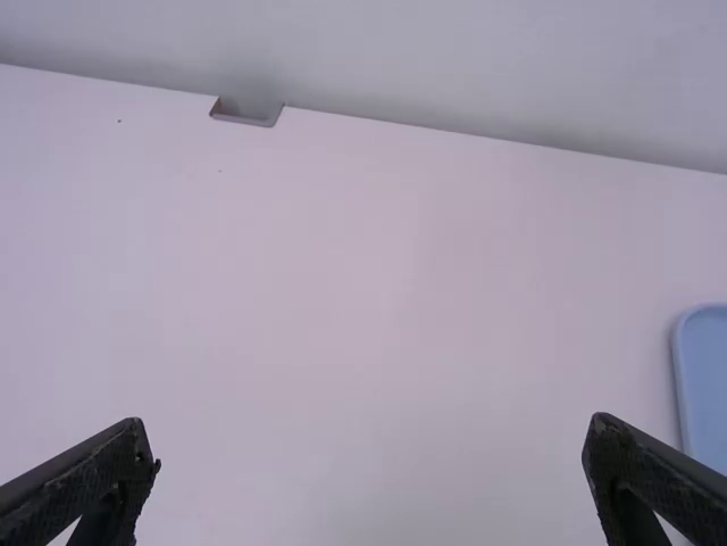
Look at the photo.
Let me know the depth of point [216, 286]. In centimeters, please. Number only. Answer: 32.0
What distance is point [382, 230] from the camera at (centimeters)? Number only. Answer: 34.4
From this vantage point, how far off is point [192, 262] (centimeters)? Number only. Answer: 33.0
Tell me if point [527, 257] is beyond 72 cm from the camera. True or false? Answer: False
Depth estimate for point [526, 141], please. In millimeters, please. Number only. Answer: 418
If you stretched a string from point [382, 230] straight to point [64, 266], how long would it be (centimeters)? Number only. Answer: 23.9
